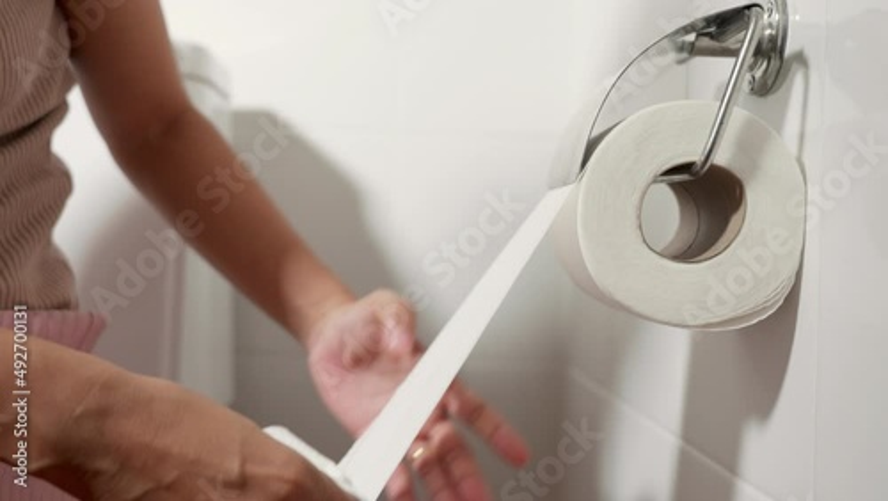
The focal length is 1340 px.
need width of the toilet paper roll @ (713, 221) 106 millimetres
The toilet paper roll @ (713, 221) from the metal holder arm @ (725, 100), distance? 71 millimetres
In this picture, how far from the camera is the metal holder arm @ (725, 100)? 618 millimetres
